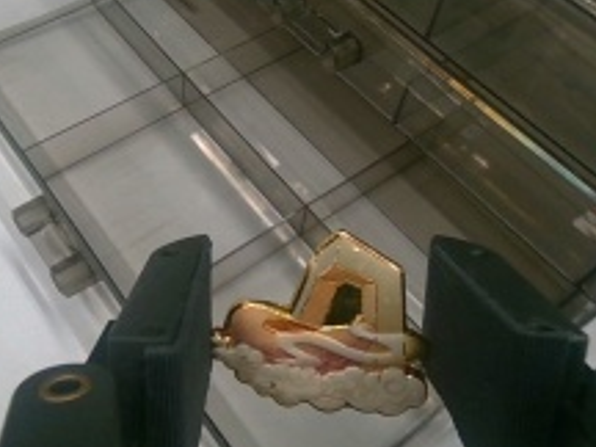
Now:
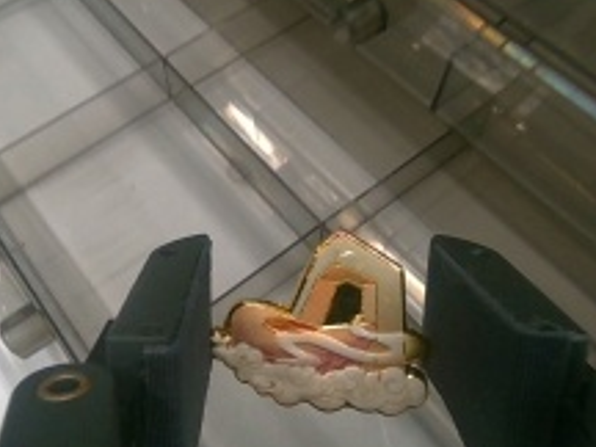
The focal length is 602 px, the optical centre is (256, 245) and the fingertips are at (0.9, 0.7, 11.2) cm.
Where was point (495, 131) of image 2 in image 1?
[443, 146]
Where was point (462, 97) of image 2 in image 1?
[416, 116]
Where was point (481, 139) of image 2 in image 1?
[432, 151]
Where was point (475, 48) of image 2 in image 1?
[426, 79]
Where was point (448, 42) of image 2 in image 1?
[406, 74]
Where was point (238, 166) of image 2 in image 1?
[238, 163]
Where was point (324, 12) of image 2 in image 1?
[315, 45]
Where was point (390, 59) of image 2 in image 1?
[362, 83]
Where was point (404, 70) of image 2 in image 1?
[372, 92]
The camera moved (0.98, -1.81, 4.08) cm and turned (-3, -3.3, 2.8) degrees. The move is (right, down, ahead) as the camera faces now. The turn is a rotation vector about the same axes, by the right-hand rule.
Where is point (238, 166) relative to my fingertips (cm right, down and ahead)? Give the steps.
Same point in image 1: (238, 163)
Lens distortion: small
Corrected for the turn = (238, 163) rotated by (3, 3.3, -2.8) degrees = (268, 131)
Parallax in y = 131 - 166 = -35 px
Pixels from centre = 131 - 245 = -114 px
Depth = (focal length · move down - pixels from centre · move ahead) / parallax = (602 · (-1.81) - (-114) · 4.08) / (-35) = (-1089.62 - (-465.12)) / (-35) = -624.5 / (-35) = 17.8 cm
Right of the camera = (x - centre x) · depth / focal length = (238 - 256) · 17.8 / 602 = -0.5 cm
Down from the camera = (y - centre y) · depth / focal length = (166 - 245) · 17.8 / 602 = -2.3 cm
From the fingertips = (right, down, depth) - fingertips = (-0.5, -2.3, 17.8) - (0.9, 0.7, 11.2) = (-1.4, -3.0, 6.6) cm
Between the fingers? no
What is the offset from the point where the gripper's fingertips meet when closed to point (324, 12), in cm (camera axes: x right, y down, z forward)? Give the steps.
Same point in image 1: (315, 45)
Lens distortion: small
Corrected for the turn = (315, 45) rotated by (3, 3.3, -2.8) degrees = (341, 4)
Parallax in x = 341 - 324 = 17 px
Pixels from centre = 341 - 256 = 85 px
Depth = (focal length · move right - pixels from centre · move ahead) / parallax = (602 · 0.98 - 85 · 4.08) / 17 = (589.96 - 346.8) / 17 = 243.16 / 17 = 14.3 cm
Right of the camera = (x - centre x) · depth / focal length = (324 - 256) · 14.3 / 602 = 1.6 cm
Down from the camera = (y - centre y) · depth / focal length = (12 - 245) · 14.3 / 602 = -5.5 cm
From the fingertips = (right, down, depth) - fingertips = (1.6, -5.5, 14.3) - (0.9, 0.7, 11.2) = (0.7, -6.2, 3.1) cm
Between the fingers? no
